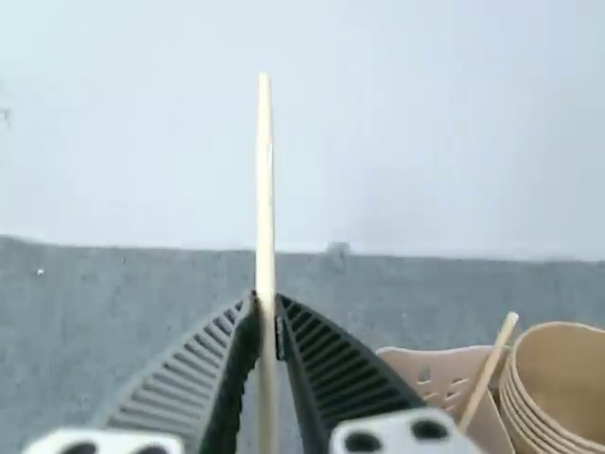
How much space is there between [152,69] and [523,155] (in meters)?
0.403

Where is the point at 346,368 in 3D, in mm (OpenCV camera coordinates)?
(10, 30, 92)

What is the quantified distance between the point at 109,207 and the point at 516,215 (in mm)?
501

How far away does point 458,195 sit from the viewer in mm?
514

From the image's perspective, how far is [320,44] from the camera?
399 millimetres

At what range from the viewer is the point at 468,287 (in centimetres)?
48.7

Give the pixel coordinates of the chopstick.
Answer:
(266,181)

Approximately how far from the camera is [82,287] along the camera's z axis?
19.06 inches

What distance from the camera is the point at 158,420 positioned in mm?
78

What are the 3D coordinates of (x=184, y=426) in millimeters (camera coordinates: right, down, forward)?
(-21, 35, 77)

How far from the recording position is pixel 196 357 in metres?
0.094

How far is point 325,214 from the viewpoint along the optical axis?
0.532 m

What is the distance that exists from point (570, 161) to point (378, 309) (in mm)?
275

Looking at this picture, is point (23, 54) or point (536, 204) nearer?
point (23, 54)

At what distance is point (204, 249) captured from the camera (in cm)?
53.3

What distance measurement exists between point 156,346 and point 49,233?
24.1 centimetres

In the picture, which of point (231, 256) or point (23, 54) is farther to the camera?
point (231, 256)

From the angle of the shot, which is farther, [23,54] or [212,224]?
[212,224]
